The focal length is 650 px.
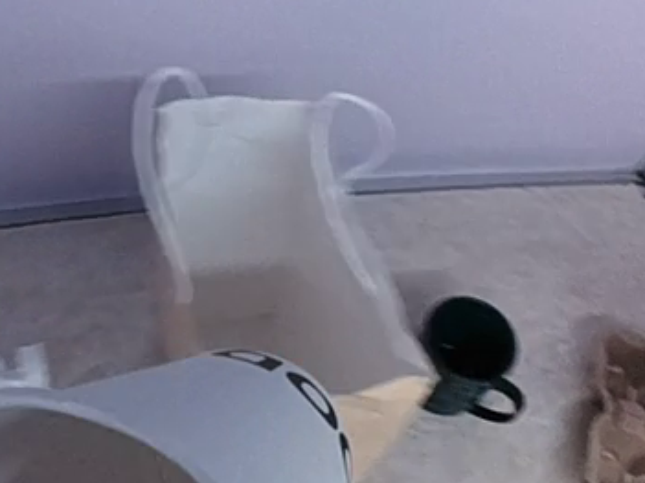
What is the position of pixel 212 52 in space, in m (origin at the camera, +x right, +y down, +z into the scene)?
(-0.102, -0.179, 0.588)

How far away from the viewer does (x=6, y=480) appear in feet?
0.406

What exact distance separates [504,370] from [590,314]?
0.233 metres

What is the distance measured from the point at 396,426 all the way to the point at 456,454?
26.8cm

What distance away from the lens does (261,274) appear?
0.479 meters

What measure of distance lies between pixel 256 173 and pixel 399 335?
177mm

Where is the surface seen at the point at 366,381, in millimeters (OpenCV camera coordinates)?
(24, 76, 351)

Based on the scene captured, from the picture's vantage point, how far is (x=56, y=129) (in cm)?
60.3

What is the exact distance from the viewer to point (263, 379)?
0.467ft

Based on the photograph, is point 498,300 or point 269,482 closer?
point 269,482

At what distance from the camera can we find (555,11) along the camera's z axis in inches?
25.65

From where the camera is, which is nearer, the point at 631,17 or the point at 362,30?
the point at 362,30

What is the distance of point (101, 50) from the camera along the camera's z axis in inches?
21.68

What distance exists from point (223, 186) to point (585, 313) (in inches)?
19.11

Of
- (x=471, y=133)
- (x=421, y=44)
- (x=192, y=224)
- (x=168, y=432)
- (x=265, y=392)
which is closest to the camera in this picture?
(x=168, y=432)

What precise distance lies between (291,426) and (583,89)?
29.83 inches

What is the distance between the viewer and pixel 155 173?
408 millimetres

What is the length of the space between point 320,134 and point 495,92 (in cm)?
39.1

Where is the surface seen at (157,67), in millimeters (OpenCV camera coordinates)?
(-154, -166, 585)

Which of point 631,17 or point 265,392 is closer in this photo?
point 265,392

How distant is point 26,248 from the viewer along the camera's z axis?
0.625 metres

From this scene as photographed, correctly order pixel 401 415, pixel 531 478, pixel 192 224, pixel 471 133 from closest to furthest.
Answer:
1. pixel 401 415
2. pixel 192 224
3. pixel 531 478
4. pixel 471 133

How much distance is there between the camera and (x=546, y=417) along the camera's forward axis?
0.626 meters
